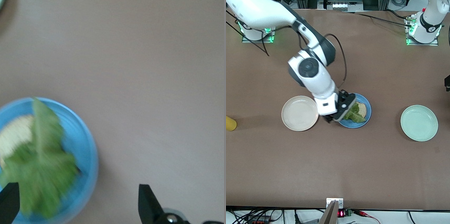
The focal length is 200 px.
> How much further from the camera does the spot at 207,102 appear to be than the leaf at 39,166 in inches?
2.2 in
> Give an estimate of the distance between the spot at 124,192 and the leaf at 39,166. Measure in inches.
5.4 in
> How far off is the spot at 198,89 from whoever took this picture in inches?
13.8 in
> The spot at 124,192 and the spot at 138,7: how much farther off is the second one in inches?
2.1 in
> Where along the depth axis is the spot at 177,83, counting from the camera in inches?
13.8 in
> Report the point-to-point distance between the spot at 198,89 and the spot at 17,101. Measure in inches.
12.1 in
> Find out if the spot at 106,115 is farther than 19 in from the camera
no
